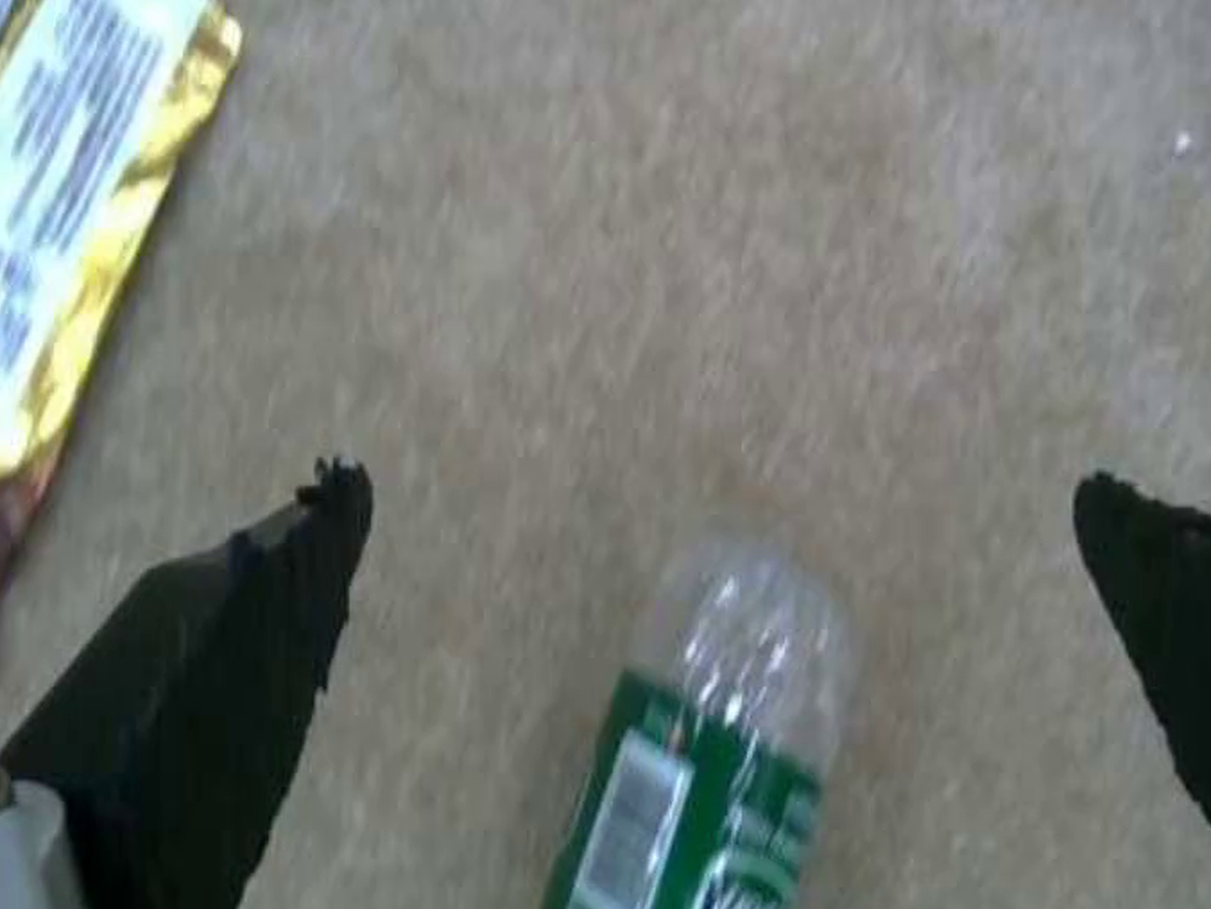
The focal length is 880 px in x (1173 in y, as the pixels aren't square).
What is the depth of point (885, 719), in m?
0.278
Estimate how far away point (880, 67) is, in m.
0.315
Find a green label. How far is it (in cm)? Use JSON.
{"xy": [676, 870], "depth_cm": 21.0}
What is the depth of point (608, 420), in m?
0.278
